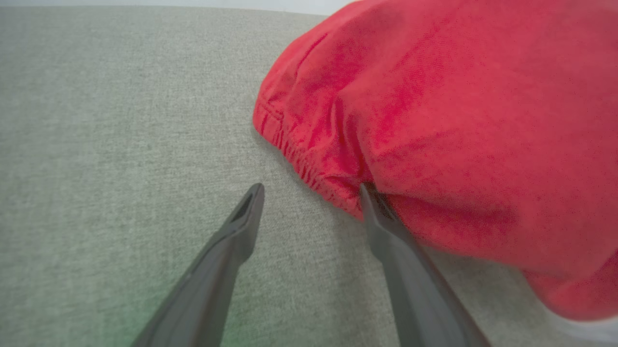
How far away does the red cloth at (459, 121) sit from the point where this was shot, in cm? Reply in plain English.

Relative to the camera, the red cloth at (459, 121) sits at a depth of 7.9 cm.

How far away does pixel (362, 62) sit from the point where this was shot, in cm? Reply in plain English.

Relative to the camera, pixel (362, 62) sits at a depth of 9.7 cm.

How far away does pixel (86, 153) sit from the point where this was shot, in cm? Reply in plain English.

Relative to the camera, pixel (86, 153) sits at a depth of 11.1 cm.

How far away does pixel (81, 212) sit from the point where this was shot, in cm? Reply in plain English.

Relative to the camera, pixel (81, 212) sits at a depth of 9.7 cm.

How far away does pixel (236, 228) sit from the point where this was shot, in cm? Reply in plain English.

Relative to the camera, pixel (236, 228) sits at a depth of 8.2 cm.

